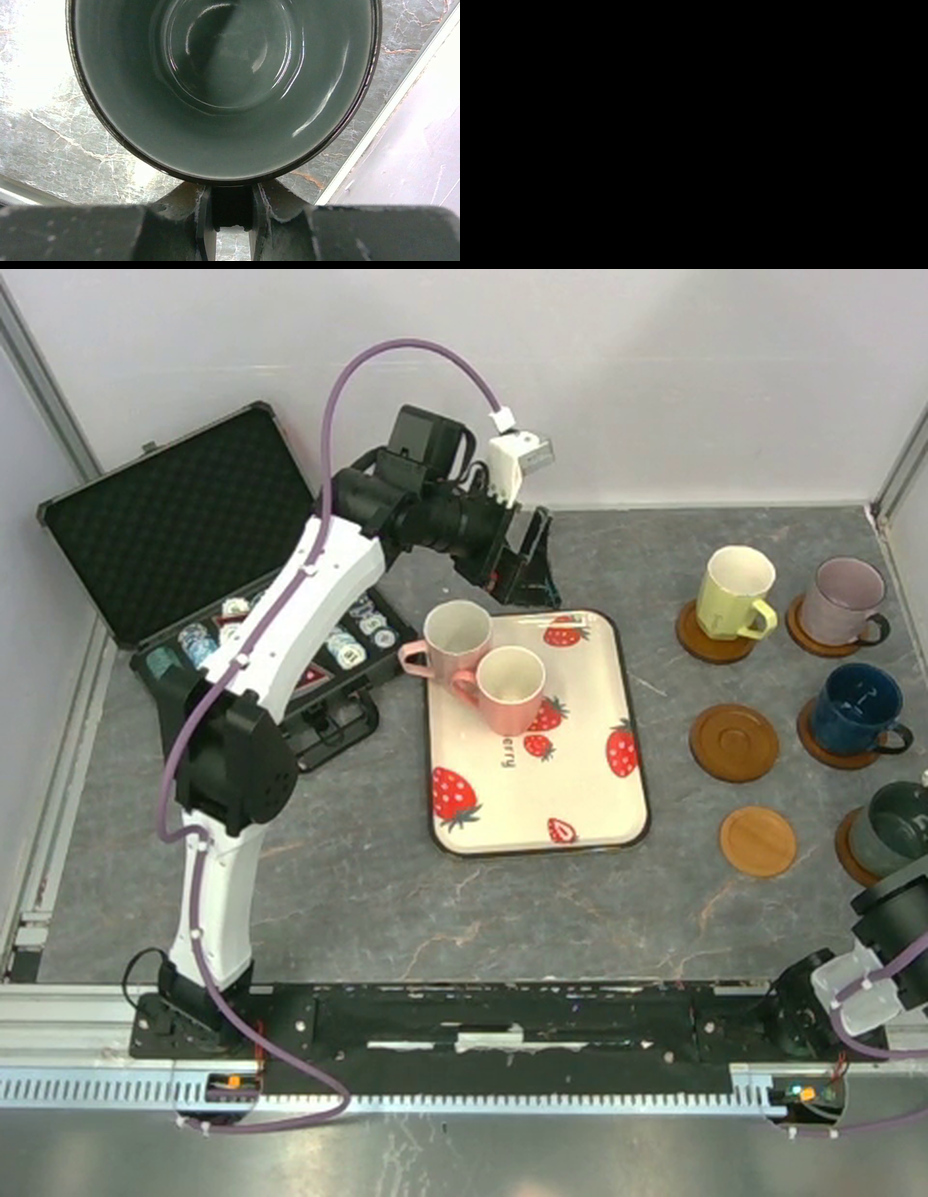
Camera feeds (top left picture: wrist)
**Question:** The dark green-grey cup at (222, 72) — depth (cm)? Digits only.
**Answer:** 15.1

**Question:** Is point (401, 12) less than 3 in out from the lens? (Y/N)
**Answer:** N

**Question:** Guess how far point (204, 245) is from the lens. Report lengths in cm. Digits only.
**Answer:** 7.4

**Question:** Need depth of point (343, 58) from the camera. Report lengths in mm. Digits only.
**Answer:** 93

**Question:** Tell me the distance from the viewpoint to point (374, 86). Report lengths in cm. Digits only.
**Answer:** 18.5

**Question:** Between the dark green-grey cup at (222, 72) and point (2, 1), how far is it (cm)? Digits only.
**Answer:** 13.3

